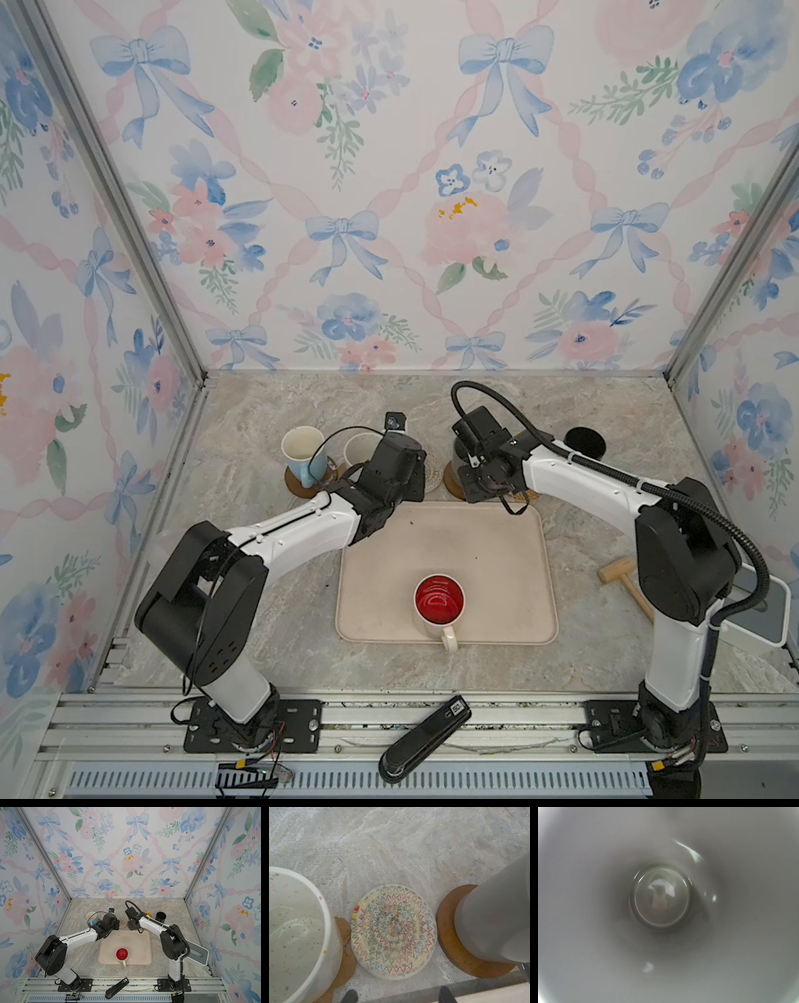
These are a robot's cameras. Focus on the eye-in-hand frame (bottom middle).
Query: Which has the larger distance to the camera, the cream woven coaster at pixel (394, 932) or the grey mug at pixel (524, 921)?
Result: cream woven coaster
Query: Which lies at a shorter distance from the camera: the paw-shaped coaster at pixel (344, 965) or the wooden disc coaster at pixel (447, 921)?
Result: paw-shaped coaster
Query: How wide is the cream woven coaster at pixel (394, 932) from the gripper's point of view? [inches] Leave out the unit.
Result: 3.9
